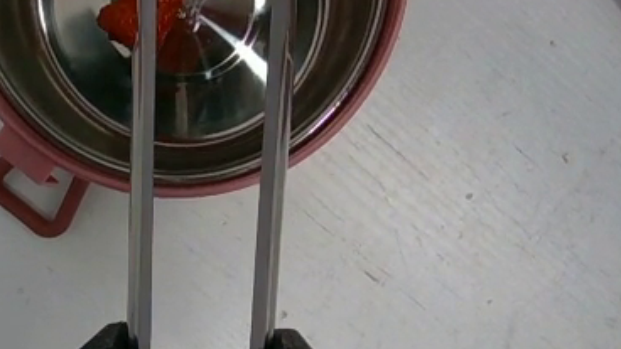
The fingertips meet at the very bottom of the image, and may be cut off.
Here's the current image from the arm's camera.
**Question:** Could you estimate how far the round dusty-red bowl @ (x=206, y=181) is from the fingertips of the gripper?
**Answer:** About 0.078 meters

